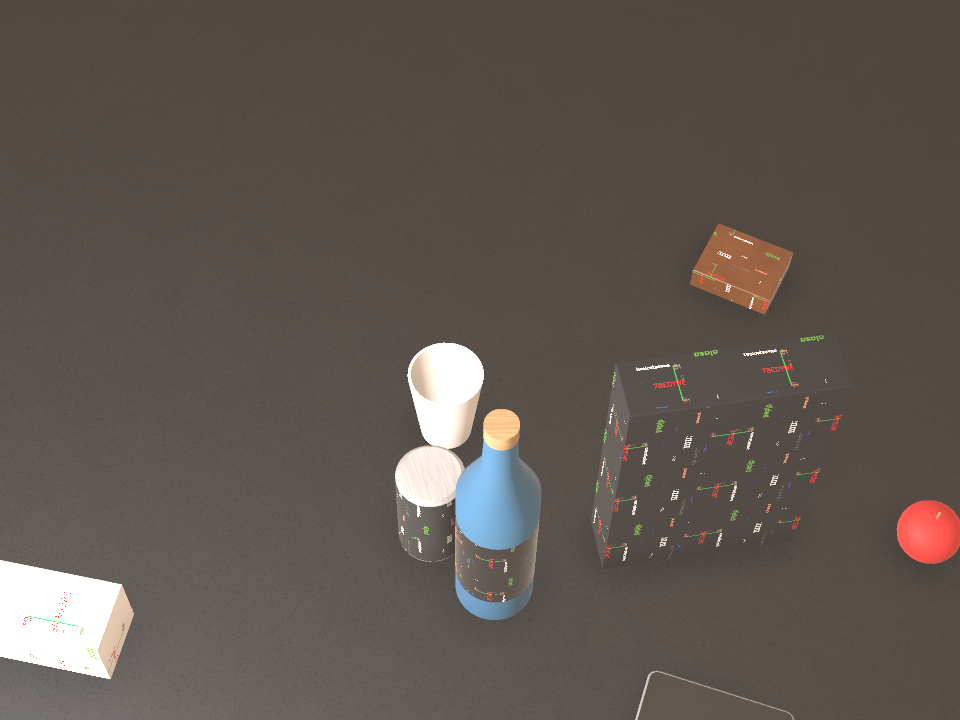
Tell me the depth offset from the can at [427, 501] to pixel [430, 120].
Answer: about 0.43 meters
What's the depth to the box at [741, 268]?
Answer: about 1.69 meters
From where this photo was taken, how far away is the cup at [445, 384]?
Answer: about 1.59 meters
